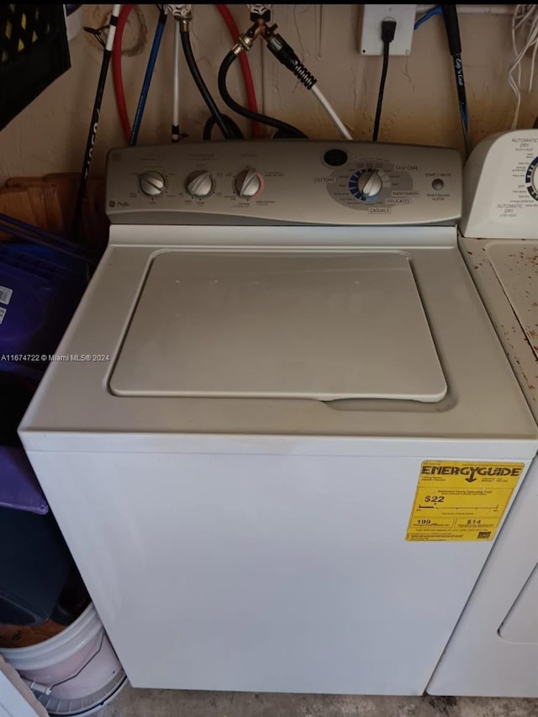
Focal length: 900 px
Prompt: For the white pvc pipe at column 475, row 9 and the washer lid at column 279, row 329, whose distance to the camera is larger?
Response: The white pvc pipe.

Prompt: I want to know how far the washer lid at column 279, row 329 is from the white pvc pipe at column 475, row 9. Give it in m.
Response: ~0.80 m.

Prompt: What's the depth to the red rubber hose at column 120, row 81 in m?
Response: ~1.88 m.

